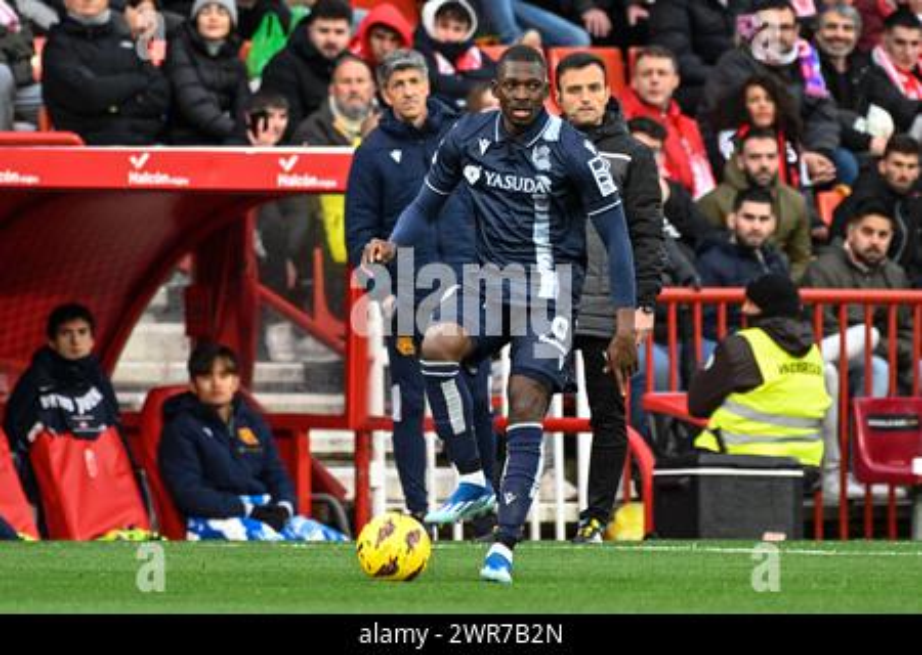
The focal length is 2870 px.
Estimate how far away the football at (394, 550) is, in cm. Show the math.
Opposite edges: (355, 545), (432, 545)
Actual size ~ 30.2 cm
Apparent size = 432 - 355 = 77 px
Depth = focal length * actual size / apparent size = 2870 * 30.2 / 77 = 1125.6 cm
